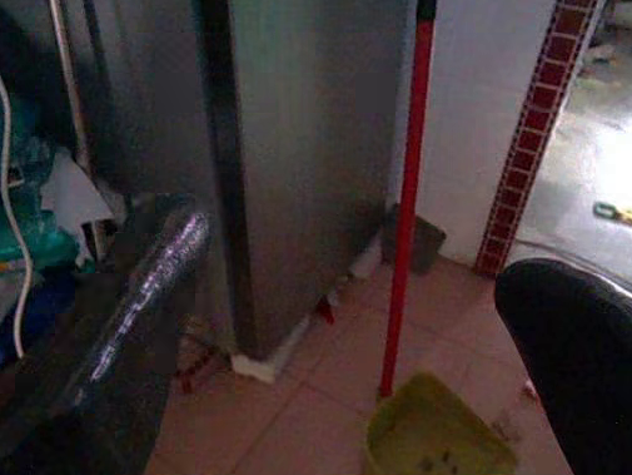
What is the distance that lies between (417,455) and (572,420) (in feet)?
3.106

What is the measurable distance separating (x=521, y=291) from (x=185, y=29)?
66.6cm

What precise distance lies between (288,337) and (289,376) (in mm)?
84

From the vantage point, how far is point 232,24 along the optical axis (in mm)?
640

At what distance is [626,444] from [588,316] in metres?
0.019

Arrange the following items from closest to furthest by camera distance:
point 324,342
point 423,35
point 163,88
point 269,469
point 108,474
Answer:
point 108,474, point 423,35, point 163,88, point 269,469, point 324,342

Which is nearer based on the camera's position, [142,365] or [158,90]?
[142,365]

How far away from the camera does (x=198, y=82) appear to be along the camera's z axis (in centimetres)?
70.0

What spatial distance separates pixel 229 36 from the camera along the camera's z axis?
64.5 centimetres

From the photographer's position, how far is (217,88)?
692 mm

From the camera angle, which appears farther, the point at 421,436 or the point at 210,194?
the point at 421,436

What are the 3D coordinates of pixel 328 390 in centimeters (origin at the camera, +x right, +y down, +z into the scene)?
(2.6, 32.3, 106.3)

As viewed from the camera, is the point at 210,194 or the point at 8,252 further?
the point at 210,194

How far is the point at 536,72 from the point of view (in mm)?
1077

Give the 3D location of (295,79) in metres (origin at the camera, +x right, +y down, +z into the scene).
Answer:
(-0.031, -0.246, 0.797)

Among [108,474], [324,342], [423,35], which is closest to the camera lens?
[108,474]

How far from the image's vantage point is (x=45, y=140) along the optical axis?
858 millimetres

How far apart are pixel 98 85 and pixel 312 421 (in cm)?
72.2

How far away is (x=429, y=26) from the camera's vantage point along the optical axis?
56.4 cm

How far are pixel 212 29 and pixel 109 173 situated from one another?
1.307 feet

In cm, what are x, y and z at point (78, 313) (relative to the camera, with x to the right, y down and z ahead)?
(-3.1, 1.0, 6.6)

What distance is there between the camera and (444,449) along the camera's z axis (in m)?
0.943

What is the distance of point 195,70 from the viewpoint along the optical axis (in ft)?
2.269
